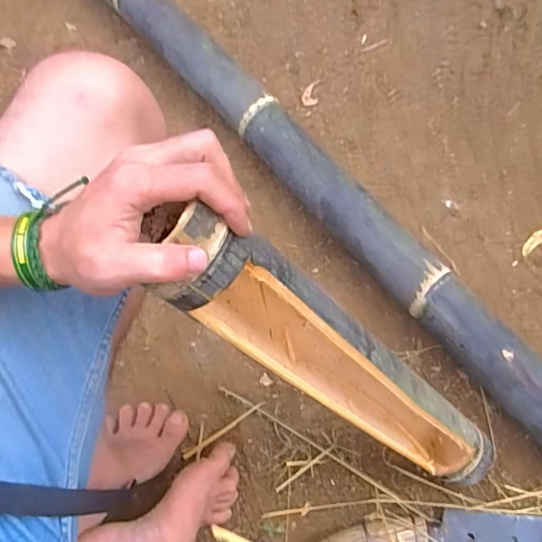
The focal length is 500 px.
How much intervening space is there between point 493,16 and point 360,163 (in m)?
0.401

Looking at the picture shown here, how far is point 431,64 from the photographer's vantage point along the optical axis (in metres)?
0.916

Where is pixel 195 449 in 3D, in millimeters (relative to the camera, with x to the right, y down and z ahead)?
(-98, 234, 645)

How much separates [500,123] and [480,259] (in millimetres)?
254

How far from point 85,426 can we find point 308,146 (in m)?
0.507

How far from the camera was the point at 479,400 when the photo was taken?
0.664 meters

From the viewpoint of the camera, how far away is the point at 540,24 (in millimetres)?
926

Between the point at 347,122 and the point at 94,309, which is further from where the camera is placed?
the point at 347,122

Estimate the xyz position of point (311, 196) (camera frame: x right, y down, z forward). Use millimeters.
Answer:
(61, -105, 742)

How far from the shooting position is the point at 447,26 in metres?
0.952

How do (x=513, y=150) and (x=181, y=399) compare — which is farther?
(x=513, y=150)

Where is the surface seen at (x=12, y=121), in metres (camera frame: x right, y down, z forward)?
(-0.203, -0.116, 0.427)

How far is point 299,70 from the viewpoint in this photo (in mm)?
926

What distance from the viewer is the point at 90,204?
0.308 meters

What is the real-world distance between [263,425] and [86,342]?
316 millimetres

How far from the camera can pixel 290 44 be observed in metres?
0.962

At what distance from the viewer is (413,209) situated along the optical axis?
0.805 meters

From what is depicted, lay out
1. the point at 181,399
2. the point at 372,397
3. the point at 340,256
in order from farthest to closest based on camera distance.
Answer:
the point at 340,256 → the point at 181,399 → the point at 372,397

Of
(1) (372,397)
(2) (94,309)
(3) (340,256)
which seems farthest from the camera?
(3) (340,256)

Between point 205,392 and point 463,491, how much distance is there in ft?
1.201

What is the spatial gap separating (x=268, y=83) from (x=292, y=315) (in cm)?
59.8

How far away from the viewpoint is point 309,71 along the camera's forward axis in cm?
92.2

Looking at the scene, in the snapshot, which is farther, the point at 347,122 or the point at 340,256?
the point at 347,122
